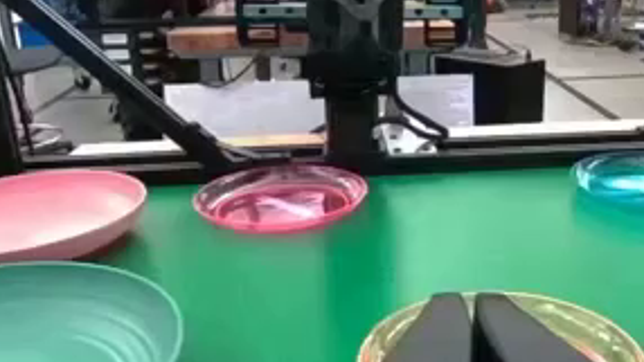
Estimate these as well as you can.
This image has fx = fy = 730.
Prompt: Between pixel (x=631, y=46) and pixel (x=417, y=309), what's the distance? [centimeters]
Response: 543.9

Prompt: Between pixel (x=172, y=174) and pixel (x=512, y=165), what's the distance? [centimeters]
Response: 34.8

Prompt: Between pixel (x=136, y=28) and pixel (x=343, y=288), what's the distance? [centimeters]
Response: 178.3

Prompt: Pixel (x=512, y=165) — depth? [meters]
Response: 0.744

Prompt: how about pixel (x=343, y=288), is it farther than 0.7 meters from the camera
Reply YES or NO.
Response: NO

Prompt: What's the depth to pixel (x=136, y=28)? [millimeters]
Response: 2136

